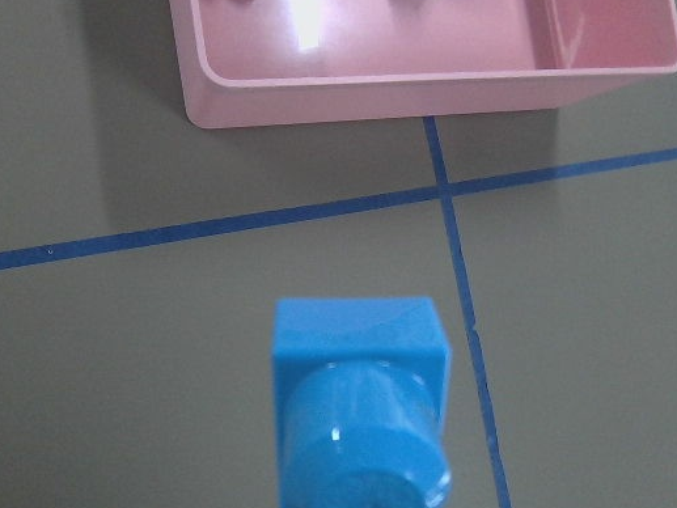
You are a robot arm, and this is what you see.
### Is the spot at pixel x=161, y=300 nearer the camera than the spot at pixel x=610, y=117 is?
yes

### Please tell me the depth of the spot at pixel x=558, y=470 as seen from the camera.
The depth is 0.468 m.

### Given 0.2 m, is the spot at pixel x=601, y=360 nearer the camera than that?
no

### How far into the scene is the spot at pixel x=316, y=215, counting from the camera?
Close to 0.414 m.

### distance camera the spot at pixel x=495, y=102
Roughly 0.435 m from the viewpoint.

